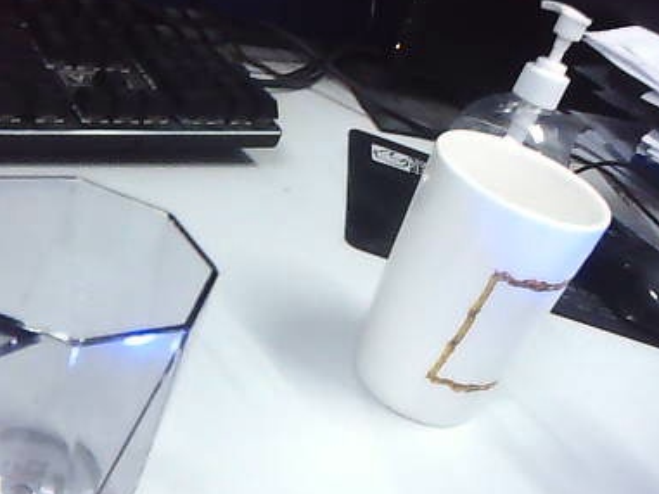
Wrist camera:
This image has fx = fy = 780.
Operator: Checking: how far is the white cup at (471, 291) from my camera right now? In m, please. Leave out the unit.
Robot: 0.329
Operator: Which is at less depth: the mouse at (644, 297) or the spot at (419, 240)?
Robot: spot at (419, 240)
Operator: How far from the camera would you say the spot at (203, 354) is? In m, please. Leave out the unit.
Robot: 0.358
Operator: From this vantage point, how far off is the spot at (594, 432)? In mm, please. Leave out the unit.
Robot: 416
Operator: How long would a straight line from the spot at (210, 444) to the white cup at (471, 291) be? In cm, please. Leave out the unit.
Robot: 12.5
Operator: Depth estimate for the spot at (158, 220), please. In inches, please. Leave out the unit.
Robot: 9.7
